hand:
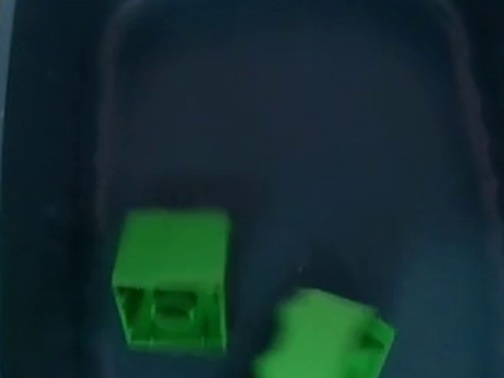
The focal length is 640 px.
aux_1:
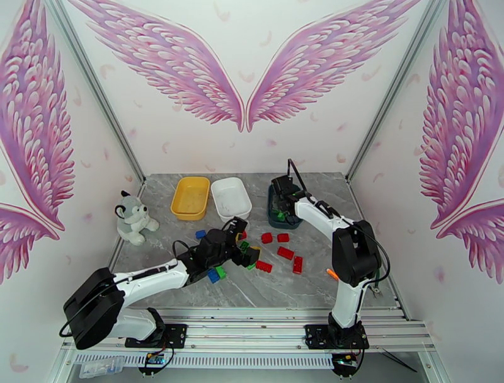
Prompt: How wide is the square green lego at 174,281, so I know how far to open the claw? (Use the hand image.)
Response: 0.031m

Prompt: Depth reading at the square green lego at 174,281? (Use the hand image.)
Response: 0.170m

